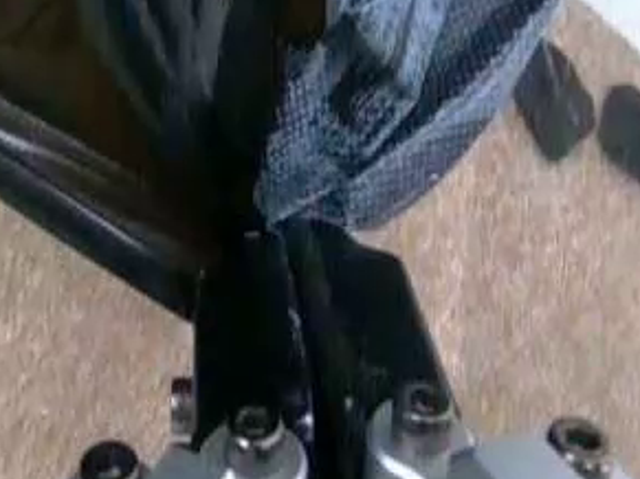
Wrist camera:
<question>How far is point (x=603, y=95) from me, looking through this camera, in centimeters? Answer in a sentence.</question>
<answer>From the viewpoint of this photo, point (x=603, y=95) is 54.3 cm away.</answer>
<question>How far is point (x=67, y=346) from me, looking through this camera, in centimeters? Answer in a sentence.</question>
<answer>From the viewpoint of this photo, point (x=67, y=346) is 30.8 cm away.</answer>
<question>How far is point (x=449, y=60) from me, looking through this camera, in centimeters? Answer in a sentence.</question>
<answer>From the viewpoint of this photo, point (x=449, y=60) is 13.4 cm away.</answer>
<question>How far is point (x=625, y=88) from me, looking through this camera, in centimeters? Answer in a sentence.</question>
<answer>From the viewpoint of this photo, point (x=625, y=88) is 55.5 cm away.</answer>
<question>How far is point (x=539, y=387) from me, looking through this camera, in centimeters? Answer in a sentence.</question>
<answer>From the viewpoint of this photo, point (x=539, y=387) is 44.9 cm away.</answer>
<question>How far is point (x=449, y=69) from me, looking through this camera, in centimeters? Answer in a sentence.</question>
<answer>From the viewpoint of this photo, point (x=449, y=69) is 13.5 cm away.</answer>
